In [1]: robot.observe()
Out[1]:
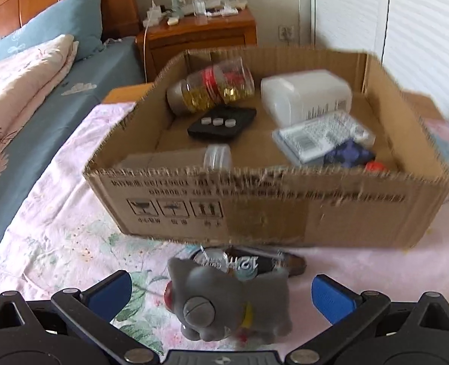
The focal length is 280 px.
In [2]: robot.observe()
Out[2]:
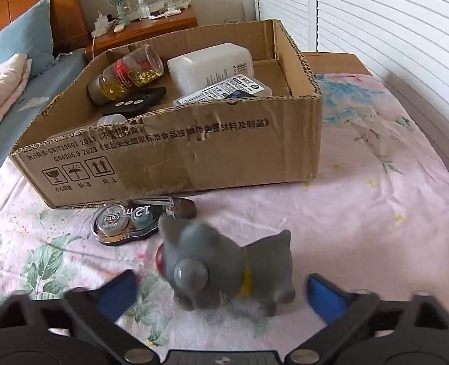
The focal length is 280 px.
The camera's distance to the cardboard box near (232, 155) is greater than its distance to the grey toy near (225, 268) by 3 in.
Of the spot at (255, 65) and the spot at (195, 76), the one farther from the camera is the spot at (255, 65).
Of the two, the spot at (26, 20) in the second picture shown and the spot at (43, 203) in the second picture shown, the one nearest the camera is the spot at (43, 203) in the second picture shown.
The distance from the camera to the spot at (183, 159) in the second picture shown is 8 in.
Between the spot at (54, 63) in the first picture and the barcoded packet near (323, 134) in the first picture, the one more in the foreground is the barcoded packet near (323, 134) in the first picture.
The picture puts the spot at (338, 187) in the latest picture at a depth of 8 in.
